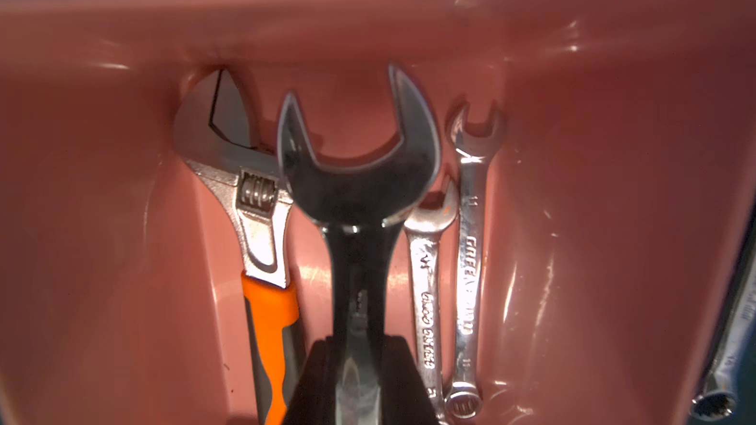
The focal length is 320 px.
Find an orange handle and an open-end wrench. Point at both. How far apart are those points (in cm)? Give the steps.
Orange handle: at (273, 311), depth: about 14.1 cm
Open-end wrench: at (475, 149), depth: about 13.6 cm
Gap in the image plane: about 10.8 cm
Depth gap = 14.1 - 13.6 = 0.5 cm
Straight-line distance = sqrt(gap in the image plane^2 + depth gap^2) = sqrt(10.8^2 + 0.5^2) = 10.8 cm
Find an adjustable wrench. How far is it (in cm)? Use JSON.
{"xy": [237, 171], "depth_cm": 12.5}
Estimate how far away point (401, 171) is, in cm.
7.7
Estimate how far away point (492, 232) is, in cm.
14.6
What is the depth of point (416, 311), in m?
0.155
